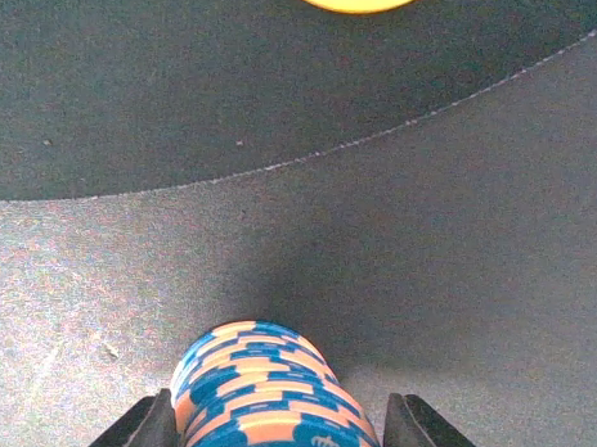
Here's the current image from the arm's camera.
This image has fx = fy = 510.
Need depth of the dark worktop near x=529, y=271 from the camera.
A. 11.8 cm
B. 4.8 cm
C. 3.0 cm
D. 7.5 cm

A

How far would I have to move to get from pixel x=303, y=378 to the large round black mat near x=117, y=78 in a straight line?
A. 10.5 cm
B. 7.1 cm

B

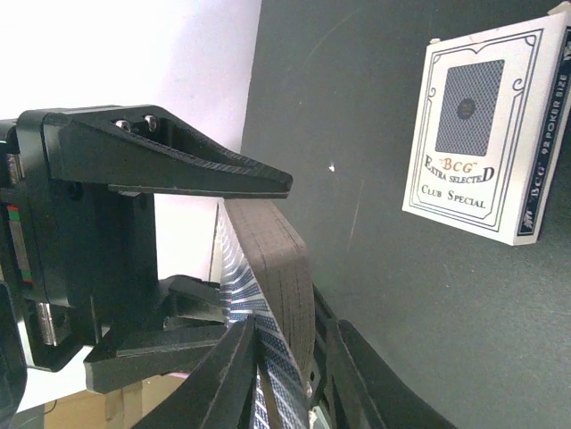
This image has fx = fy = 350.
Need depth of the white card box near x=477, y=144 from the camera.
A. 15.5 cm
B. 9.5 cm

A

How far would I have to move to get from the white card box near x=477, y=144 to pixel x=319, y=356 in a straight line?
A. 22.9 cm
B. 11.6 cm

A

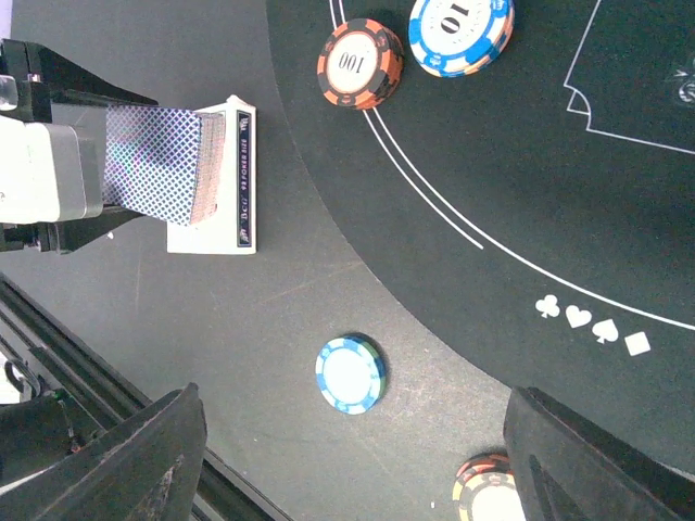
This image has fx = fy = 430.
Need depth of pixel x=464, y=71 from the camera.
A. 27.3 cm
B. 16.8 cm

B

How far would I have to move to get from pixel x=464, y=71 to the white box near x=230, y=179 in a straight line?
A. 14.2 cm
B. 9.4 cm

A

